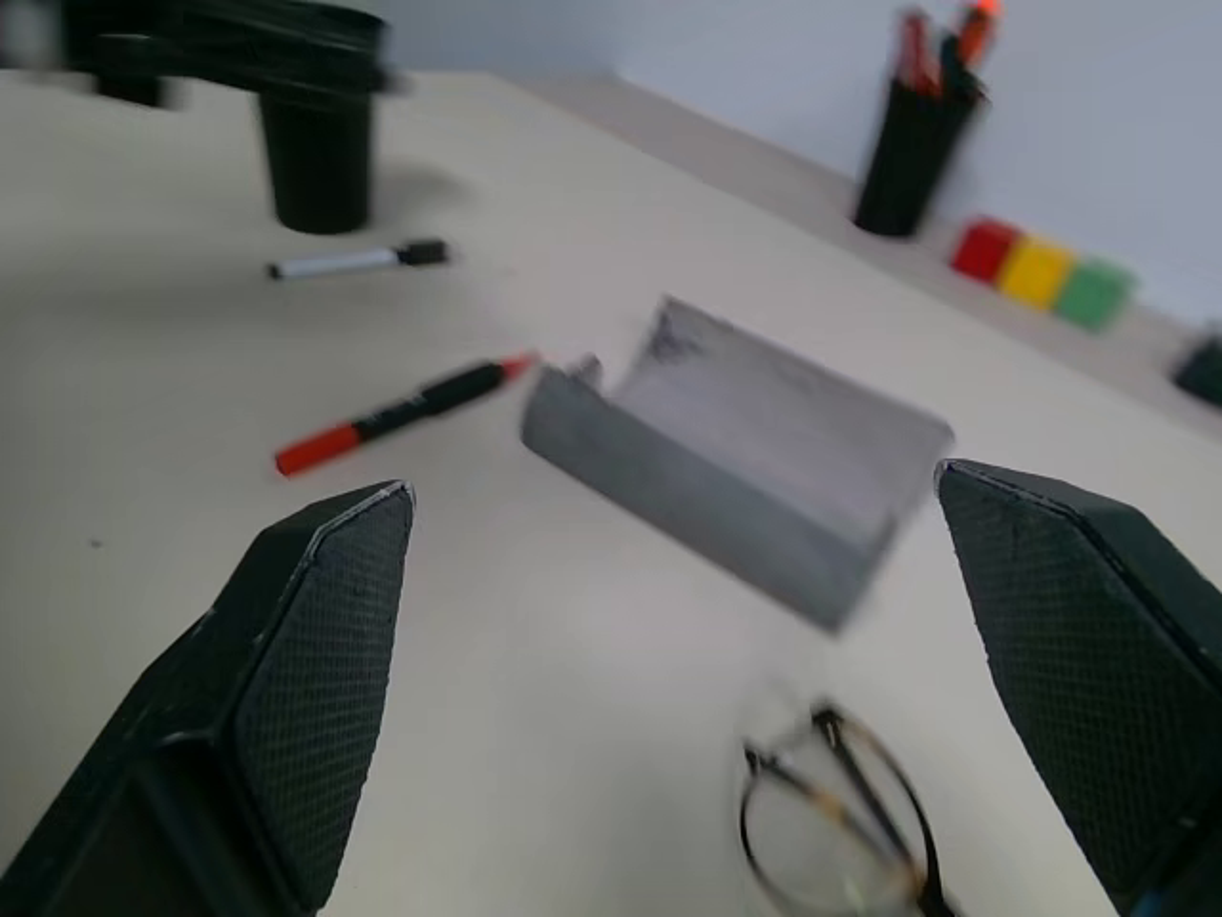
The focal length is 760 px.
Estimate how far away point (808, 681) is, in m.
0.254
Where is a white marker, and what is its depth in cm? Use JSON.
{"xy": [354, 258], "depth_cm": 43.7}
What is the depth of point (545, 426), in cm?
31.5
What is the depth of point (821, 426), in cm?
34.7
